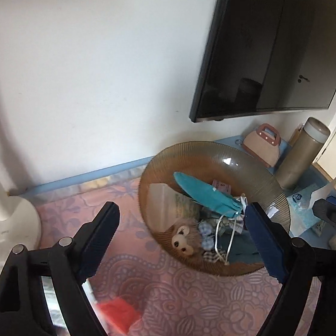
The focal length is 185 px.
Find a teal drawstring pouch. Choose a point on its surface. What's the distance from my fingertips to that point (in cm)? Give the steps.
Where the fingertips would meet: pixel (180, 202), depth ≈ 13.1 cm
Teal drawstring pouch: pixel (206, 194), depth ≈ 27.9 cm
Forward = object depth − fingertip depth = 27.9 − 13.1 = 14.8 cm
Right of the fingertips ≈ 4.1 cm
Down from the fingertips ≈ 2.6 cm
Total distance = √(forward² + right² + down²) = √(14.8² + 4.1² + 2.6²) = 15.6 cm
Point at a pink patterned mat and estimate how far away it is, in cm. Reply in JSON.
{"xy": [182, 299], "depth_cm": 20.7}
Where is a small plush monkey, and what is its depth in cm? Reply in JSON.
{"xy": [182, 238], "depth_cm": 22.7}
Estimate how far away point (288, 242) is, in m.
0.069
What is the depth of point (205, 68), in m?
0.235
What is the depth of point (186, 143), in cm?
36.1
